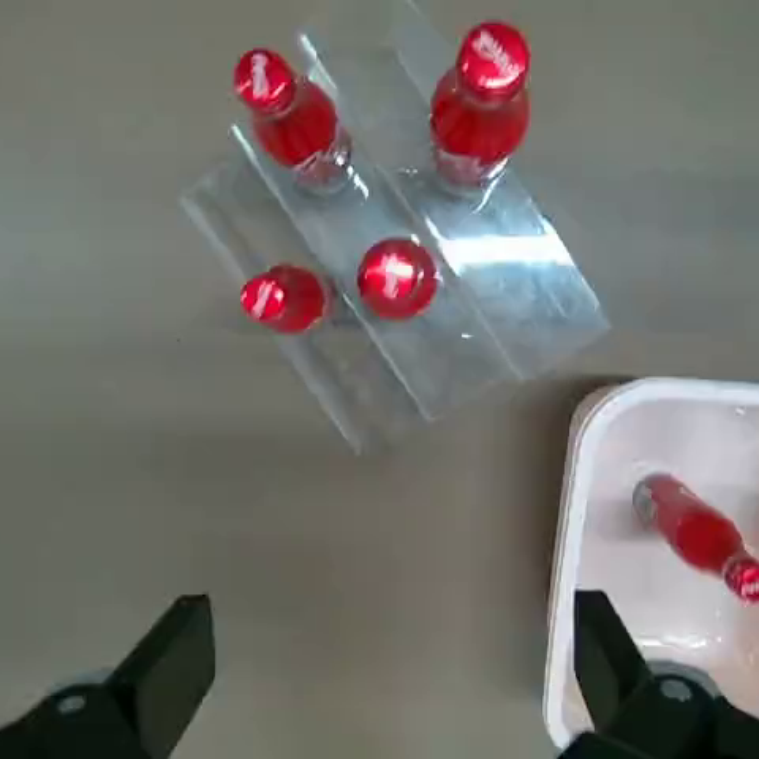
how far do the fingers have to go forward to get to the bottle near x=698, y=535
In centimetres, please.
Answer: about 32 centimetres
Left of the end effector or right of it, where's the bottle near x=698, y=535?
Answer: right
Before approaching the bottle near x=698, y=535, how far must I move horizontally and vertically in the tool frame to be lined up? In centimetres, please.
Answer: 22 centimetres to the right / 11 centimetres down
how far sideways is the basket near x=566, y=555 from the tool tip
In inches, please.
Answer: 4 inches to the right
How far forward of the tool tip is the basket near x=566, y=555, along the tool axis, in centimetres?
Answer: about 30 centimetres
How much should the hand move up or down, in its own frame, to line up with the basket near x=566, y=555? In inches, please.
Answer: 5 inches down
